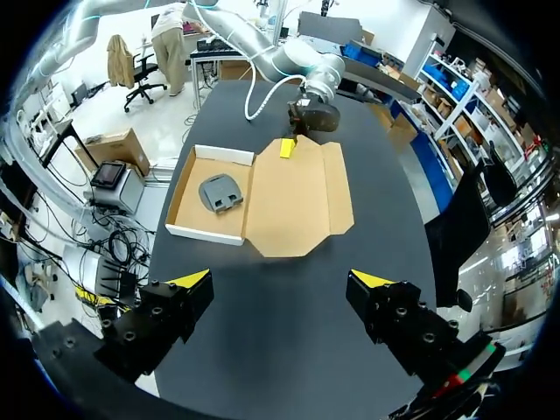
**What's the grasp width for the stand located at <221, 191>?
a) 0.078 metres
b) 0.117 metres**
a

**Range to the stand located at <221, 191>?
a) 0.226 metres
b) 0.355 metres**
b

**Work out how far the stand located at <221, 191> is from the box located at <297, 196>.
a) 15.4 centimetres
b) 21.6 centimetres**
a

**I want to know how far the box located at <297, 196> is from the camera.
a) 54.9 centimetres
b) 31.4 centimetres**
b

